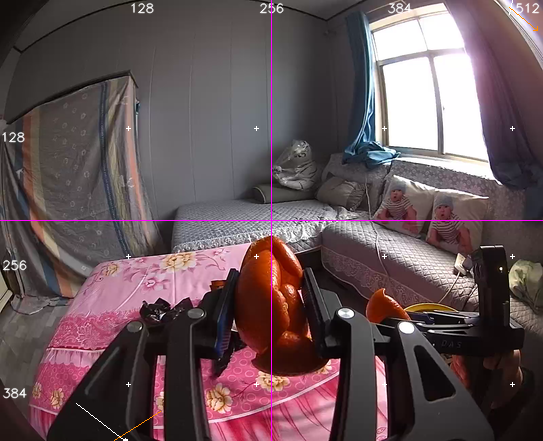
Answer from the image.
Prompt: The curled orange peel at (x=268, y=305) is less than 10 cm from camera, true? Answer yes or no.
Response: yes

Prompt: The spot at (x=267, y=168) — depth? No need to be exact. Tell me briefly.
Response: 217 cm.

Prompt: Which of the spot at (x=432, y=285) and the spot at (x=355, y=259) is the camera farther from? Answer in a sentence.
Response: The spot at (x=355, y=259) is deeper.

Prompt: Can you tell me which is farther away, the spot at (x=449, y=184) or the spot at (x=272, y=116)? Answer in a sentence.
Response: The spot at (x=272, y=116) is farther.

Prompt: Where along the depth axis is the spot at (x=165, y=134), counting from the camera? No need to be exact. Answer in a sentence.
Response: The spot at (x=165, y=134) sits about 163 cm away.

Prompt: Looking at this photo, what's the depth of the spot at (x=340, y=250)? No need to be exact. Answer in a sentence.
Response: That's 119 cm.

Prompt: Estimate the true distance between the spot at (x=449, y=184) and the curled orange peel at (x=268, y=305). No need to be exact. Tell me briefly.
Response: Approximately 157 cm.

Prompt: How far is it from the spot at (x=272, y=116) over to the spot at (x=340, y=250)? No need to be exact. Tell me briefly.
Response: Around 158 cm, point to point.

